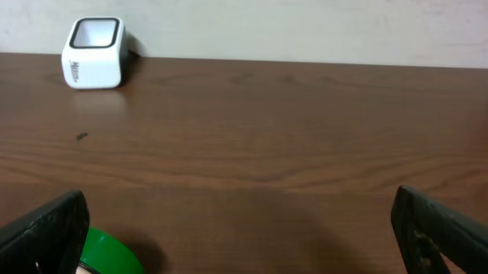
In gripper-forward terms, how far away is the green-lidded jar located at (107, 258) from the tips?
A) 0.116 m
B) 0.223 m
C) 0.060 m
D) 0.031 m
C

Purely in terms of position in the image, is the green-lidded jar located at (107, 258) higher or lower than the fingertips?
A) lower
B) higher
A

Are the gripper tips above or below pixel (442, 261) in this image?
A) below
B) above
B

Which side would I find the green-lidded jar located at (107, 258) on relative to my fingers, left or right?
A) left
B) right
A

